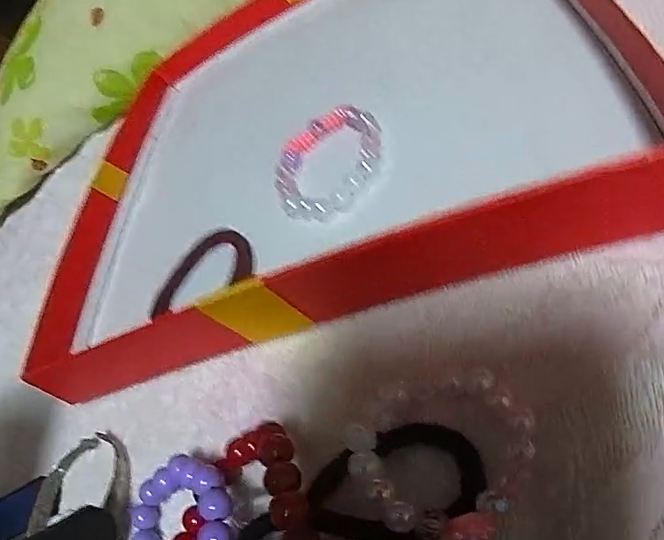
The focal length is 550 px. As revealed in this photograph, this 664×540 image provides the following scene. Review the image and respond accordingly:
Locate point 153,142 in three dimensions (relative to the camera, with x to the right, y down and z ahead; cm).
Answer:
(-11.5, -9.0, 34.5)

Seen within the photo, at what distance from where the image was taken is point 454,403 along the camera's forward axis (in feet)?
0.434

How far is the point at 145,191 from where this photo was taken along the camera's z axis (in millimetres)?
308

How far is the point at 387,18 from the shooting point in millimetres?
266

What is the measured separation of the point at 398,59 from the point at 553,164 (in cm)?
10.5

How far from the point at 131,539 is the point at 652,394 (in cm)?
17.1

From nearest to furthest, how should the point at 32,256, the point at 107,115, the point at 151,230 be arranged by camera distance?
the point at 151,230 → the point at 32,256 → the point at 107,115

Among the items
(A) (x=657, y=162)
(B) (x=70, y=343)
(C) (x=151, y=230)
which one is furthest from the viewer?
(C) (x=151, y=230)

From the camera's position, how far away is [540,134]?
167 millimetres

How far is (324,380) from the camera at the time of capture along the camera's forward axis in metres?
0.159

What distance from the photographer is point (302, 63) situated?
284 mm

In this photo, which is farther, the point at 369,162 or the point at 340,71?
the point at 340,71

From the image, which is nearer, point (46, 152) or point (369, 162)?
point (369, 162)

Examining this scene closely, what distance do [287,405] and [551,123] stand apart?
0.415ft

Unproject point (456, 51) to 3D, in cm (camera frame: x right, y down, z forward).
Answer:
(5.3, -9.6, 21.7)

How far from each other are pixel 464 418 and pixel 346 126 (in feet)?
0.451

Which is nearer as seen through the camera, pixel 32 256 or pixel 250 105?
pixel 250 105

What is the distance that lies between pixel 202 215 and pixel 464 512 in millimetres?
180

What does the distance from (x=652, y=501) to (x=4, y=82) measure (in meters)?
0.642

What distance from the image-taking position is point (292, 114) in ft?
0.835

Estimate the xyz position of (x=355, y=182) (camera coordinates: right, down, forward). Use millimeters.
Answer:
(8, -32, 193)

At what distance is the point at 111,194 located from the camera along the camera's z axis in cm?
30.1

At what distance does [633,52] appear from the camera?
0.148 metres
